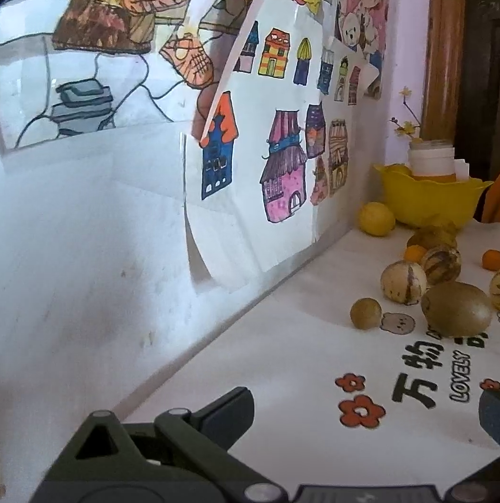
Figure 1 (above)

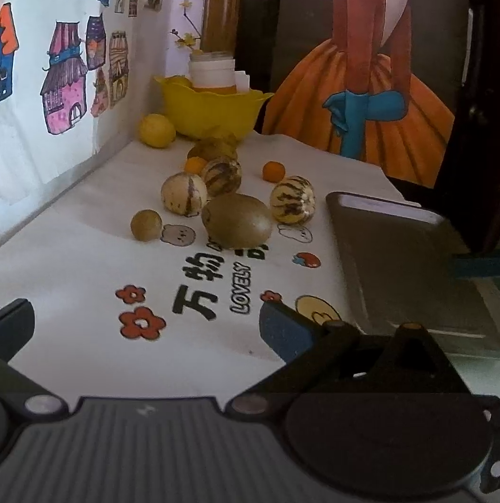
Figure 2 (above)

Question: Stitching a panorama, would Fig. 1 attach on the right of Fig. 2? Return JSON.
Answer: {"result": "no"}

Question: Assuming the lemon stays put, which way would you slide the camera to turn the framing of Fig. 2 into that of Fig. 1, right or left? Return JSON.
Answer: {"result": "left"}

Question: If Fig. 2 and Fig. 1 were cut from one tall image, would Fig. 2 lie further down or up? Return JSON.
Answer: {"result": "down"}

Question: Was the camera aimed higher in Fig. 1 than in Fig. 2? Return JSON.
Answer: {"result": "yes"}

